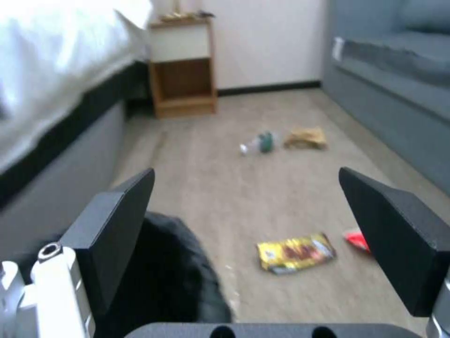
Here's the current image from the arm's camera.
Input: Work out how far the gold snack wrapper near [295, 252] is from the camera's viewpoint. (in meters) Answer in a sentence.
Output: Seen from the camera, the gold snack wrapper near [295, 252] lies at a depth of 0.613 m.
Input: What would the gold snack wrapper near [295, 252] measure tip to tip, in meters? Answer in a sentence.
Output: A ruler laid along the gold snack wrapper near [295, 252] would read about 0.205 m.
